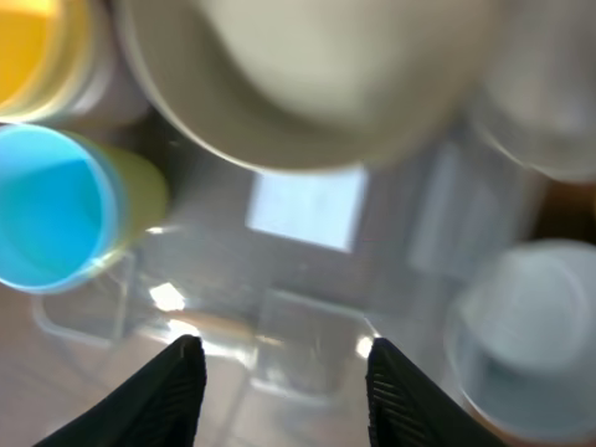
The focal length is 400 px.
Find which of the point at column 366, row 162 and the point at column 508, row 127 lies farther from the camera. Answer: point at column 508, row 127
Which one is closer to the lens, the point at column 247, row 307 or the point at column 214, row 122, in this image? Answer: point at column 214, row 122
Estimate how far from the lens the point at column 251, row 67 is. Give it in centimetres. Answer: 24
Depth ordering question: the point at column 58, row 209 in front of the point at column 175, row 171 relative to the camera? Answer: Yes
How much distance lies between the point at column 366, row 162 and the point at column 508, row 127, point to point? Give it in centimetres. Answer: 14
